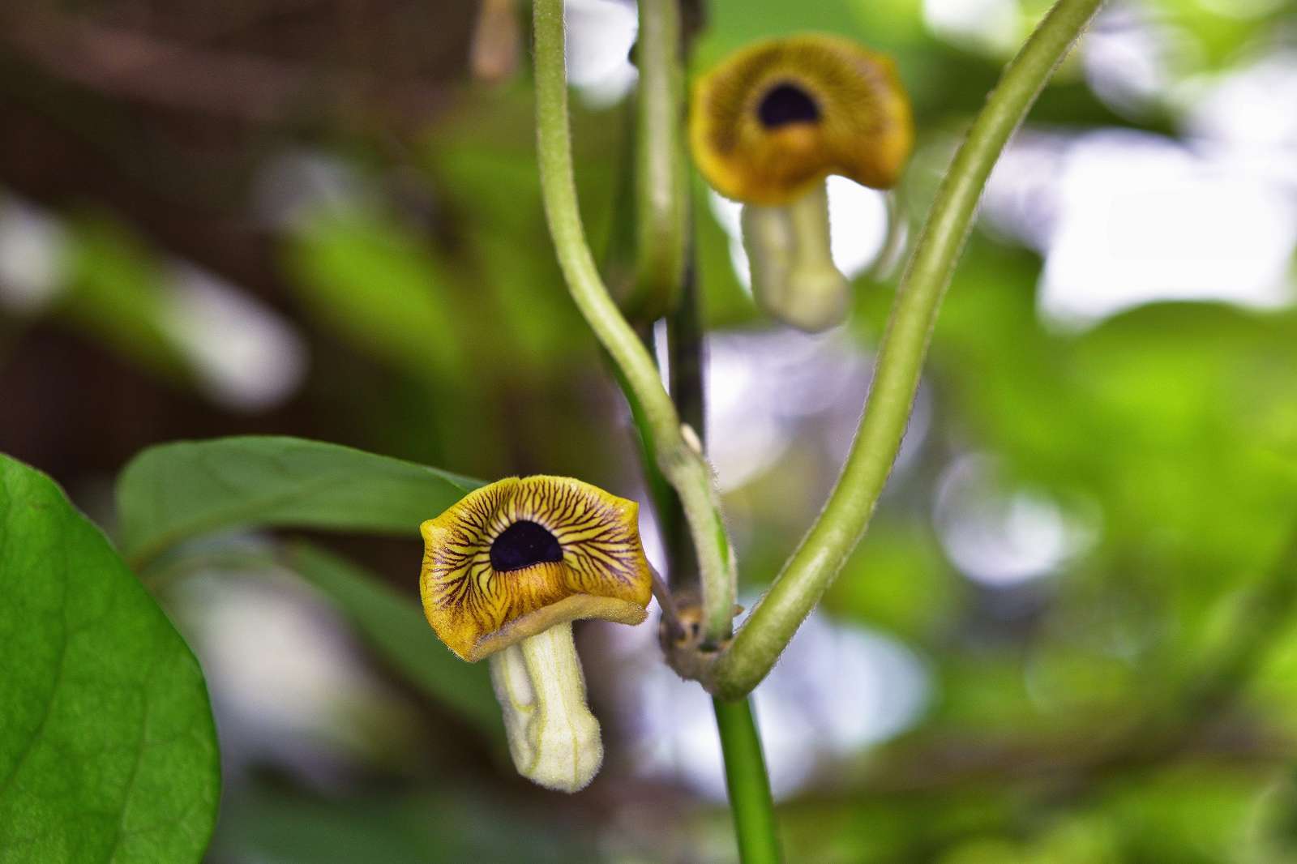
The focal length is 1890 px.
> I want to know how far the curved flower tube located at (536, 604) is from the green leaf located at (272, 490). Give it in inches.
Somewhere around 2.4 in.
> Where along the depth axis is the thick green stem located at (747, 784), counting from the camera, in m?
0.241 m or so.
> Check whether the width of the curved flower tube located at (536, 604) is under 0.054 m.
yes
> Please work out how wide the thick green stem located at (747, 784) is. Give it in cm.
The thick green stem located at (747, 784): about 0.6 cm.
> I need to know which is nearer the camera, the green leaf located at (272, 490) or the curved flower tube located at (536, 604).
Should be the curved flower tube.
